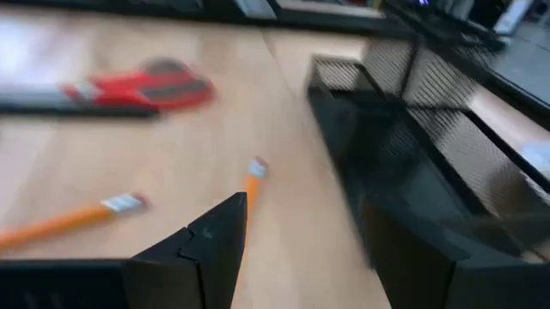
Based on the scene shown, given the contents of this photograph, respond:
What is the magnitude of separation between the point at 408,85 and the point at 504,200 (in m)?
0.115

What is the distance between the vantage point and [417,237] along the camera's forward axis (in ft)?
0.227

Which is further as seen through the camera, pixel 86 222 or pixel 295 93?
pixel 295 93

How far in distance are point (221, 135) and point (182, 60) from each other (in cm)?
13.9

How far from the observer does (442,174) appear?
23.1 centimetres

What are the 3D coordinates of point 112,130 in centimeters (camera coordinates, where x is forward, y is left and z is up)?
(21.5, 12.8, 2.0)

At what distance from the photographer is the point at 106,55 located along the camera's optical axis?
29.9cm

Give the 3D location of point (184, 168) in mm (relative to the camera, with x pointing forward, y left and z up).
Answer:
(198, 66, -9)

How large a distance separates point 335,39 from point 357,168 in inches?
11.96

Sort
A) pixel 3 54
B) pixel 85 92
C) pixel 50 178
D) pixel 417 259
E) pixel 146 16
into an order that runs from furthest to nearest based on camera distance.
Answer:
1. pixel 146 16
2. pixel 3 54
3. pixel 85 92
4. pixel 50 178
5. pixel 417 259

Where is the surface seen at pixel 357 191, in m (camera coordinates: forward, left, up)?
(0.201, -0.059, -0.026)

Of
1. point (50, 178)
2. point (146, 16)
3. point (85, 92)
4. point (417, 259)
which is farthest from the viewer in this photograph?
point (146, 16)

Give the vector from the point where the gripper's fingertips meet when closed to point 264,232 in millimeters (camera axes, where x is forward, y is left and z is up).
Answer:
(62, 18, -29)

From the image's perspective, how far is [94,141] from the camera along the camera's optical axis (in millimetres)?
204

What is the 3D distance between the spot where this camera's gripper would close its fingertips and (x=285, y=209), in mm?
79

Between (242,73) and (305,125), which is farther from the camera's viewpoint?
(242,73)

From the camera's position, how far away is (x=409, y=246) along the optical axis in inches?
2.86

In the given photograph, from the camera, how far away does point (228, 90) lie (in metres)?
0.284

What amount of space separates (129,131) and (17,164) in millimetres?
70

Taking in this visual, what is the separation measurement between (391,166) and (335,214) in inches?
2.93

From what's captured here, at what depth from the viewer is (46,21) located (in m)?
0.335

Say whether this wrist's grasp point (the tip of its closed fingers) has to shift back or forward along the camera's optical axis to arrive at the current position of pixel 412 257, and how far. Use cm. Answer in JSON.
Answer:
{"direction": "back", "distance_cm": 3.8}

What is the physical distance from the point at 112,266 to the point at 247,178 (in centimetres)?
16.6

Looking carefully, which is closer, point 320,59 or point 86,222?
point 86,222

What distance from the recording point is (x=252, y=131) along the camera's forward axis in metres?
0.242

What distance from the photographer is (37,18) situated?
339 millimetres

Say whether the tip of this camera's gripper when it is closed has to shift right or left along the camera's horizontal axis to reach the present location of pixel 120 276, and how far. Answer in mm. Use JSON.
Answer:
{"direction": "left", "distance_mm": 30}
